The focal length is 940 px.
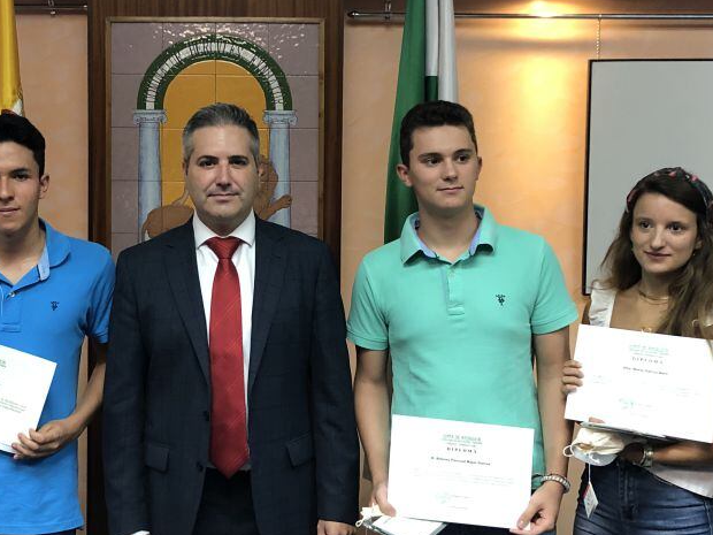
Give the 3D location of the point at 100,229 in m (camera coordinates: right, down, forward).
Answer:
(-0.86, -0.13, 3.09)

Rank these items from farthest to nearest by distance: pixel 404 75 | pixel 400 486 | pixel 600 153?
1. pixel 600 153
2. pixel 404 75
3. pixel 400 486

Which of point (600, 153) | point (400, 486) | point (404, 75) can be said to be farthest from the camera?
point (600, 153)

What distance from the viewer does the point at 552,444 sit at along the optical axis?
2264 mm

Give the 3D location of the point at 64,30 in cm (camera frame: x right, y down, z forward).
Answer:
(-107, -87, 339)

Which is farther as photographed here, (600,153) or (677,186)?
(600,153)

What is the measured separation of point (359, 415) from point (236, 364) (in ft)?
1.20

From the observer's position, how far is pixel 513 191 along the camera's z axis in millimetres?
3631

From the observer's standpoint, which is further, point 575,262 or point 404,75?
point 575,262

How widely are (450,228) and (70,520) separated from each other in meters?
1.16

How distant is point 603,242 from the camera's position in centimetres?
361

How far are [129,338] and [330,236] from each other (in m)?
1.15

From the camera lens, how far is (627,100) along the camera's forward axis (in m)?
3.61

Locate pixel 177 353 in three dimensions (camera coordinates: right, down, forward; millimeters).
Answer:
(-416, 201, 2151)

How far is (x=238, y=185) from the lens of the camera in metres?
2.18

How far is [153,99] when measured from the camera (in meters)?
3.11

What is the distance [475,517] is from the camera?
213 centimetres

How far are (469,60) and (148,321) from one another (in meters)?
1.92

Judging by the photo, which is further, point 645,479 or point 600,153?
point 600,153

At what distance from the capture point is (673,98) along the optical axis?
3610 millimetres

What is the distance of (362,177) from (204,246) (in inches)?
54.1

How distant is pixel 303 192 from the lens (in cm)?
317

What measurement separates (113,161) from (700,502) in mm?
2037
